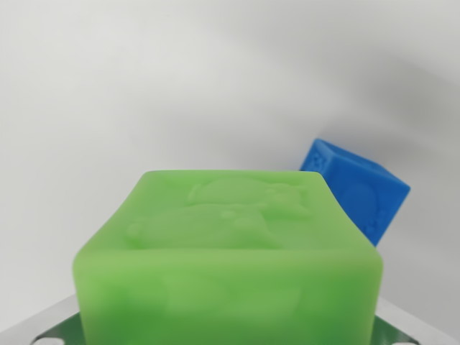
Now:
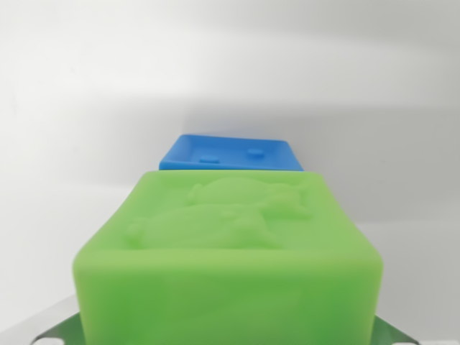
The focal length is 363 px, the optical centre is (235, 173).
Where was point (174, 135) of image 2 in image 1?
[312, 137]
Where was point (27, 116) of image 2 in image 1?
[226, 92]
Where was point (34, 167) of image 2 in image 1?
[214, 126]
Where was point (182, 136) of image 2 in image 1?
[318, 139]
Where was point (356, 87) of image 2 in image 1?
[433, 147]
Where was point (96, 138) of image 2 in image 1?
[263, 121]
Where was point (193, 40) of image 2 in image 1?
[351, 84]
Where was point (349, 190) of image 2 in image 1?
[403, 209]
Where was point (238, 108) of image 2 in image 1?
[359, 134]
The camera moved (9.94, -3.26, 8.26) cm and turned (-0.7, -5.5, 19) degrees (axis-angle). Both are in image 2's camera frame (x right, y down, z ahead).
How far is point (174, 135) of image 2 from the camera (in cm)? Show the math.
Same point in image 1: (312, 137)
Lens distortion: small
Corrected for the turn = (312, 137) rotated by (0.7, 5.5, -19) degrees = (332, 102)
Parallax in x = 332 - 174 = 158 px
Pixels from centre = 332 - 235 = 97 px
Depth = (focal length × move right - pixels from centre × move ahead) / parallax = (363 × 9.94 - 97 × 8.26) / 158 = (3608.22 - 801.22) / 158 = 2807 / 158 = 17.8 cm
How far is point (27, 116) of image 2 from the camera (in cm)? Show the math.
Same point in image 1: (226, 92)
Lens distortion: small
Corrected for the turn = (226, 92) rotated by (0.7, 5.5, -19) degrees = (234, 89)
Parallax in x = 234 - 27 = 207 px
Pixels from centre = 234 - 235 = -1 px
Depth = (focal length × move right - pixels from centre × move ahead) / parallax = (363 × 9.94 - (-1) × 8.26) / 207 = (3608.22 - (-8.26)) / 207 = 3616.48 / 207 = 17.5 cm
